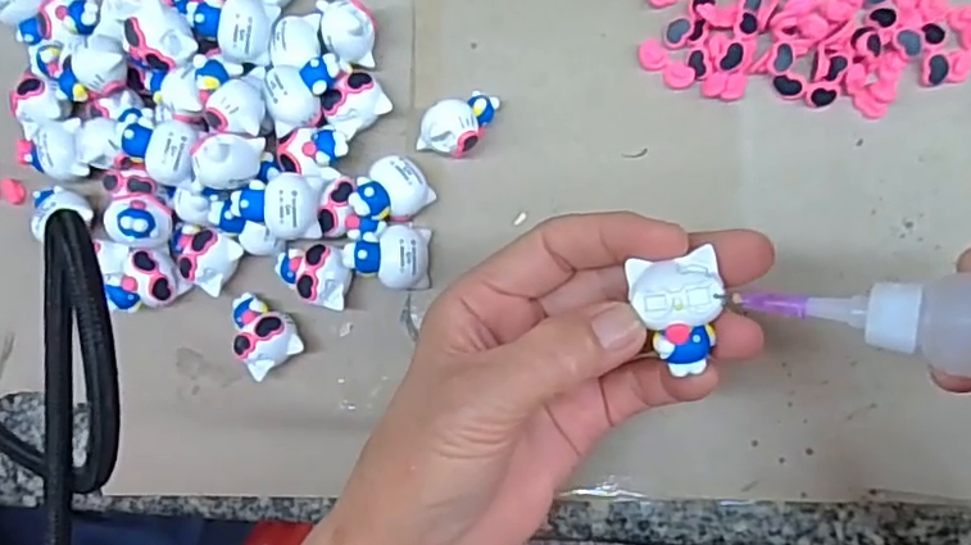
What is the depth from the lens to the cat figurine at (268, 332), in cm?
31.0
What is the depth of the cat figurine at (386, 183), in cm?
30.2
